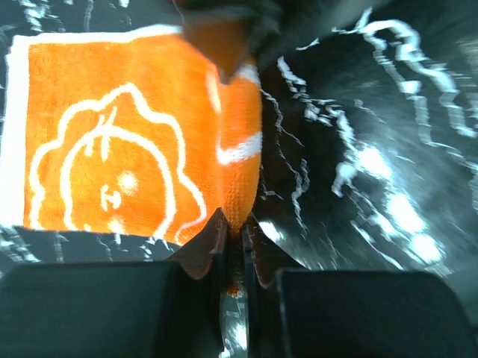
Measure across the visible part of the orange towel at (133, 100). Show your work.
True size ≈ 14.1 cm
Edge pixels: (124, 233), (139, 29)
Size in the image = √((139 - 124)² + (233 - 29)²) = 205 px
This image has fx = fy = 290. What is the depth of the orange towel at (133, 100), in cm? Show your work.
Depth = focal length · true size / size in the image = 290 · 14.1 / 205 = 19.9 cm
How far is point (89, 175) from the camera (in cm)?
20.7
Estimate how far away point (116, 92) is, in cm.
19.9
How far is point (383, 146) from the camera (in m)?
0.17
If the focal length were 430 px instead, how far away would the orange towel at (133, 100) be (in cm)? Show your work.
Depth = focal length · true size / size in the image = 430 · 14.1 / 205 = 29.6 cm
